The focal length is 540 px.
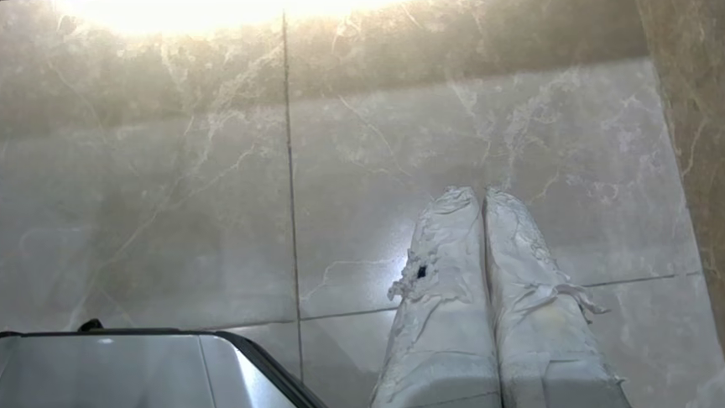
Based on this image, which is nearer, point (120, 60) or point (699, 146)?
point (699, 146)

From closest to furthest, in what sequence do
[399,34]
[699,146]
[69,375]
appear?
[69,375] < [699,146] < [399,34]

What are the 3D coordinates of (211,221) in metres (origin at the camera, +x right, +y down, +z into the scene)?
(-0.219, 0.027, 0.831)

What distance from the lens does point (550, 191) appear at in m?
0.768

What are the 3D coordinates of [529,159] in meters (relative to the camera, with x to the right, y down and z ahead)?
(0.251, -0.067, 0.788)

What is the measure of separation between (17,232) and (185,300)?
28.4 cm

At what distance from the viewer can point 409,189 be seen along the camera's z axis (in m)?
0.802

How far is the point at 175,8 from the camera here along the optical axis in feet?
3.114

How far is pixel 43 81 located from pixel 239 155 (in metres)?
0.354

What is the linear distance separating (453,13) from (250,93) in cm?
34.8

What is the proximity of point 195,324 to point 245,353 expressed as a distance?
0.293 meters

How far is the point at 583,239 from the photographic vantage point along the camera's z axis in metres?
0.739

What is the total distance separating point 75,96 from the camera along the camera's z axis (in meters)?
0.926

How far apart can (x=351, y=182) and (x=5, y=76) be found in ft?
1.946

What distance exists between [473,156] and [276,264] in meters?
0.330

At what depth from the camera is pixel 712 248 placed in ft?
2.189

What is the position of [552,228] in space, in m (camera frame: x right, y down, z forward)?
(0.275, 0.035, 0.753)

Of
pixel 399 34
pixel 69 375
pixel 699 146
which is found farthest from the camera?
pixel 399 34

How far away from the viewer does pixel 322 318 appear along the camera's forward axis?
2.505ft

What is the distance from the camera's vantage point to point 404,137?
0.827 m

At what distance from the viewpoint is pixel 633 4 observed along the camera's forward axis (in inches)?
33.24

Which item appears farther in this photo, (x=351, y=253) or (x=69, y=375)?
(x=351, y=253)
